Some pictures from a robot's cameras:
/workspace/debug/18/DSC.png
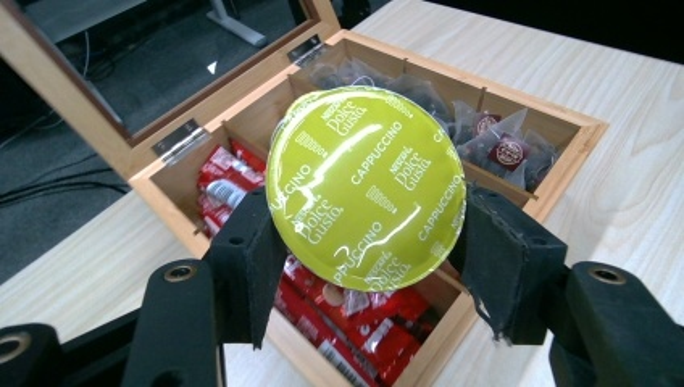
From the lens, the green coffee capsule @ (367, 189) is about 83 millimeters away.
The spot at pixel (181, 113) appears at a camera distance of 263 millimeters.
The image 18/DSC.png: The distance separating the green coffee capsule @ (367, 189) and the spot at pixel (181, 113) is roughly 228 millimeters.
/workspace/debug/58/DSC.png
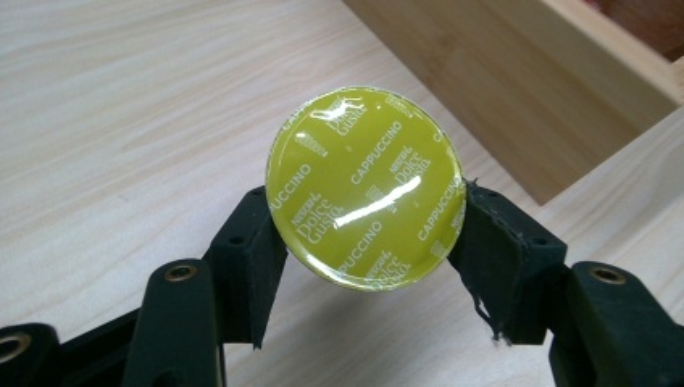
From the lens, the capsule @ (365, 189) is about 84 millimeters away.
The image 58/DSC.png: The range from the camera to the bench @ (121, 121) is 178 millimeters.
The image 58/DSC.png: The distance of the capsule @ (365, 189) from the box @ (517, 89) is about 107 millimeters.
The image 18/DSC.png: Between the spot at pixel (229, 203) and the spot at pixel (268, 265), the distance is 141 millimeters.
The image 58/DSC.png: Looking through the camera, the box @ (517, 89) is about 151 millimeters away.
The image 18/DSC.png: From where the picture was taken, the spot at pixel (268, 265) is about 83 millimeters away.
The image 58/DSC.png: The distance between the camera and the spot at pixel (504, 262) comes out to 76 millimeters.
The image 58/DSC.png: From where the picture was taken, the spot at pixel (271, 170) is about 83 millimeters away.
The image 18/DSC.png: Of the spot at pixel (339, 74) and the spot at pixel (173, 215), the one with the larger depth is the spot at pixel (339, 74).
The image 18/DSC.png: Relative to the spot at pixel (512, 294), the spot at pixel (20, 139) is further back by 1400 millimeters.
